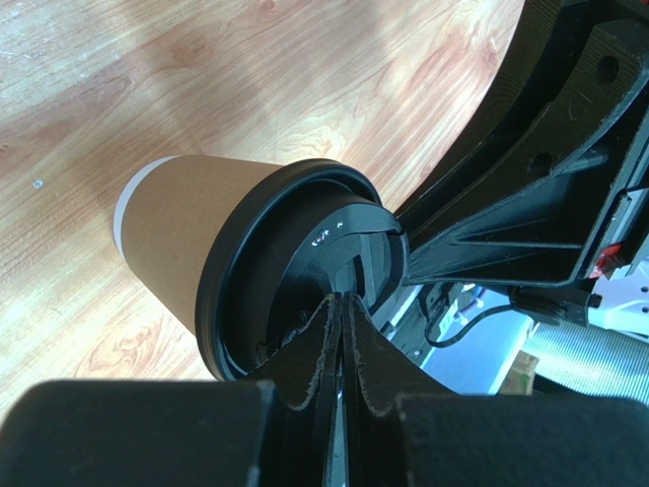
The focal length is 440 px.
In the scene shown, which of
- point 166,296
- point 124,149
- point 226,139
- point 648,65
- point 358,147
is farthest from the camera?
point 358,147

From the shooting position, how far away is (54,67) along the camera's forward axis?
159mm

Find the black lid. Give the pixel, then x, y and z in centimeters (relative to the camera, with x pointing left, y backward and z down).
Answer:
(289, 274), at (1.0, -12.5, 0.9)

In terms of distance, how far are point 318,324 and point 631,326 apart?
1.306 feet

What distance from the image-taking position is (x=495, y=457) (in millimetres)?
30

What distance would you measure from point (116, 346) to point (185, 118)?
11.2cm

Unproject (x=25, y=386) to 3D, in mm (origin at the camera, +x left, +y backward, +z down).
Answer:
(124, -185, 59)

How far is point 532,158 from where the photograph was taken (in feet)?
0.464

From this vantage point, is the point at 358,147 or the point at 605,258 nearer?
the point at 605,258

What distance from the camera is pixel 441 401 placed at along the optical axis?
3.2 centimetres

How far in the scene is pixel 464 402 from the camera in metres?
0.032

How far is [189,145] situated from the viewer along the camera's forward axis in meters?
0.208

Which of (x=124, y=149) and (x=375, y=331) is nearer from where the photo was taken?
(x=375, y=331)

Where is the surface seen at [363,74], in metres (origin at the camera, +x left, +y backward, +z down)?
(-0.026, -0.289, -0.111)

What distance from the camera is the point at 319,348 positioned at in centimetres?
9.4

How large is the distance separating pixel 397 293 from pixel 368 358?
9.7 cm

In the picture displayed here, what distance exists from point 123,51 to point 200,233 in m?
0.092

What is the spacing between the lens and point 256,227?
0.129 m
